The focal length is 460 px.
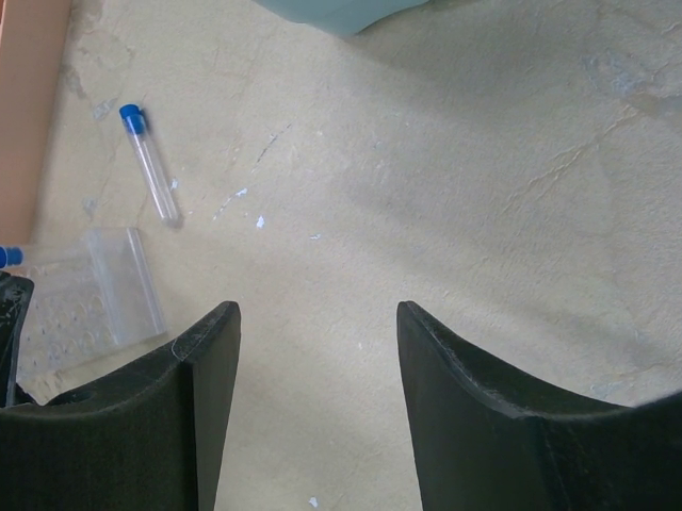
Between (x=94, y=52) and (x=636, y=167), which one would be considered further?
(x=94, y=52)

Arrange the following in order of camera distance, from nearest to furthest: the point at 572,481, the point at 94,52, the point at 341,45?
the point at 572,481 → the point at 341,45 → the point at 94,52

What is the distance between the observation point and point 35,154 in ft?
1.127

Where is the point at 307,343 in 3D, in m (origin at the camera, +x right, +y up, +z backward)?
(-0.019, -0.050, -0.260)

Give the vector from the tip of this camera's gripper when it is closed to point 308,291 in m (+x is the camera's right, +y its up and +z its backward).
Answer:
(-0.011, -0.002, -0.108)

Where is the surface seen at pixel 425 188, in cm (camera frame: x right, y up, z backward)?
(4.1, 3.2, -22.7)

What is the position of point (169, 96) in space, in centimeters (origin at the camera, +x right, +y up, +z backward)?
(-10.9, 10.2, -29.2)

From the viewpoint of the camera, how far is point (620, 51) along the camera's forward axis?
0.625 feet

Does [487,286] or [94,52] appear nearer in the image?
[487,286]

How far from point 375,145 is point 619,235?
0.382 feet

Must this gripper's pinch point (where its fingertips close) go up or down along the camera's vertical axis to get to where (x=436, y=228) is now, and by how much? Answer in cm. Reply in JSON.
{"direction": "up", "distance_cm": 3.1}

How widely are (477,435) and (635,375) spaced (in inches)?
6.24

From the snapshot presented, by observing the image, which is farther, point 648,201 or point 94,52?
point 94,52

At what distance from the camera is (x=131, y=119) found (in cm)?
29.4

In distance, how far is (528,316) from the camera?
0.211 m

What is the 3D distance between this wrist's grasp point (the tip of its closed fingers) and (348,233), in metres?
0.101

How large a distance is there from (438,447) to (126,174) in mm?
290

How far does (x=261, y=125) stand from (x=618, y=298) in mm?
198

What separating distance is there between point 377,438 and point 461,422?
6.98 inches

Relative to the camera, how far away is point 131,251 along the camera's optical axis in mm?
311

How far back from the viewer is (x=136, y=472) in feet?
0.213

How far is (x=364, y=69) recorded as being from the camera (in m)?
0.236

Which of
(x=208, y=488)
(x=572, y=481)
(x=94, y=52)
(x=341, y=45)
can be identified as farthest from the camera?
(x=94, y=52)

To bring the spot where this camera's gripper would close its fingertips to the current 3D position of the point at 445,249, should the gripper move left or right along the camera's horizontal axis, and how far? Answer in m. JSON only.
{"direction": "right", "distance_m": 0.058}

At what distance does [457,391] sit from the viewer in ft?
0.272

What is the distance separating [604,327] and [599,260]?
1.12 inches

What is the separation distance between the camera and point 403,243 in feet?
0.764
